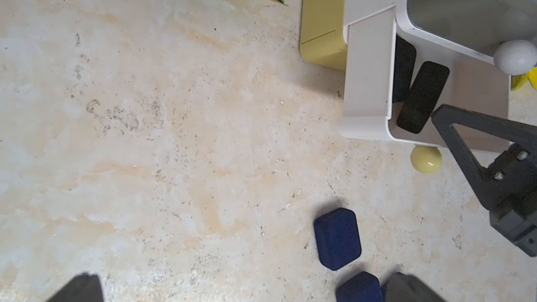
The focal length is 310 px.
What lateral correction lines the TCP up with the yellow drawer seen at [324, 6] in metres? Right: 0.100m
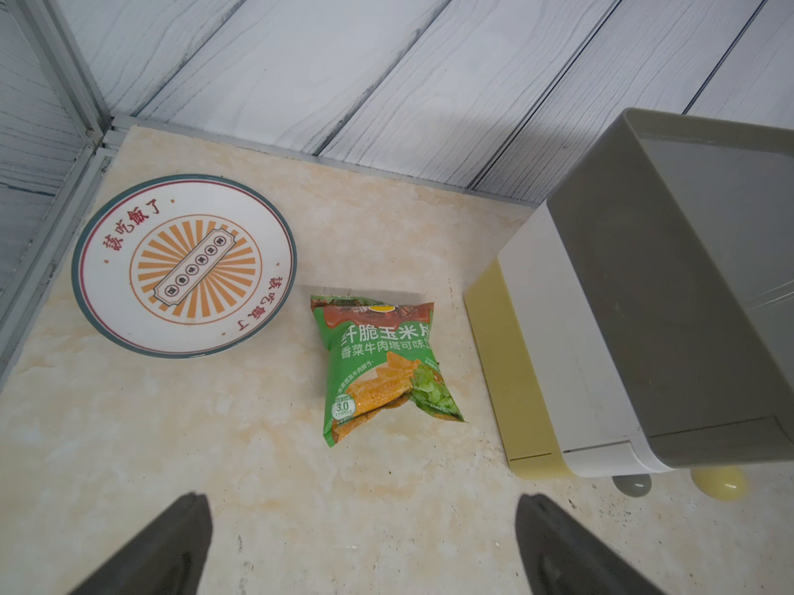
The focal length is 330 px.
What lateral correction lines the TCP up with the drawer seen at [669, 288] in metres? Right: 0.176m
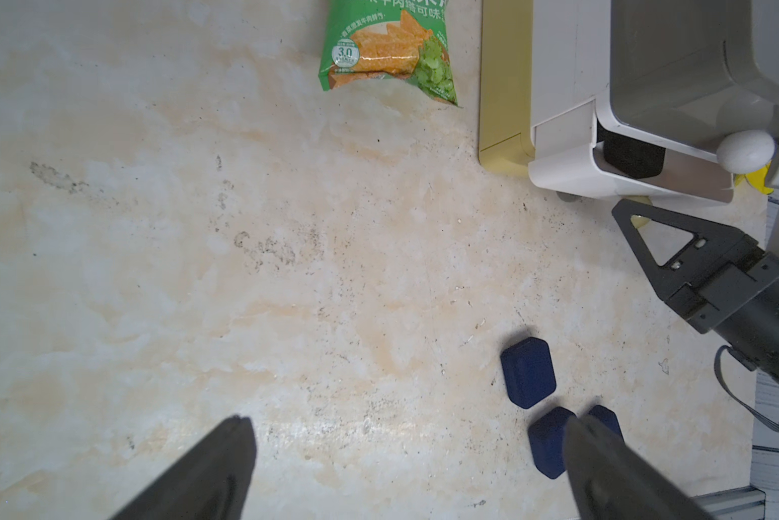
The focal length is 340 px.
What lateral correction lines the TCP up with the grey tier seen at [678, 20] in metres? Right: 0.163m
